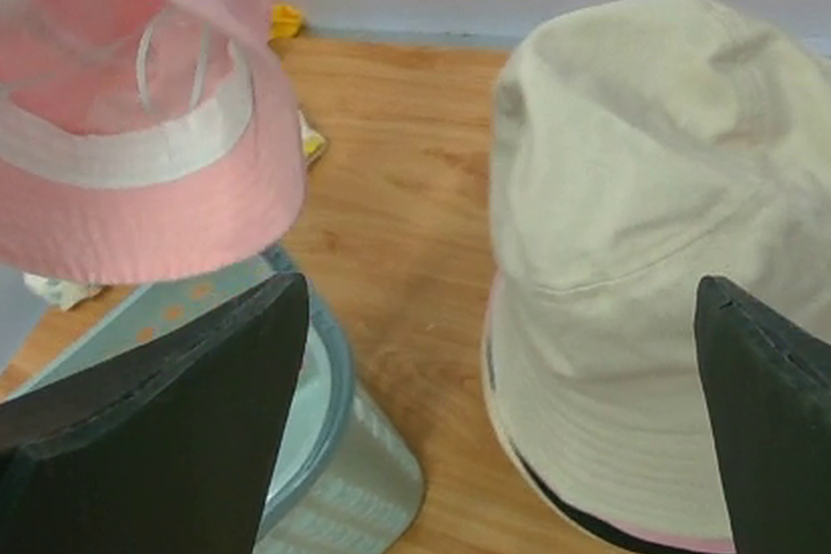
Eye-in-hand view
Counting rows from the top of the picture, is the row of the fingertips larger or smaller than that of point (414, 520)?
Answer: Smaller
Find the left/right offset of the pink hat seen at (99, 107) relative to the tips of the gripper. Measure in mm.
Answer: Left by 188 mm
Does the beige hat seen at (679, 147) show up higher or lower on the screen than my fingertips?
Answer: Higher
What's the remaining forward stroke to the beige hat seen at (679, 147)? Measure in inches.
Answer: 4.2 in
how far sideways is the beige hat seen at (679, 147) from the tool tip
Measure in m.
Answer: Right by 0.057 m
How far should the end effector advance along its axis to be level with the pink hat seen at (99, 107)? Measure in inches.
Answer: 6.8 in
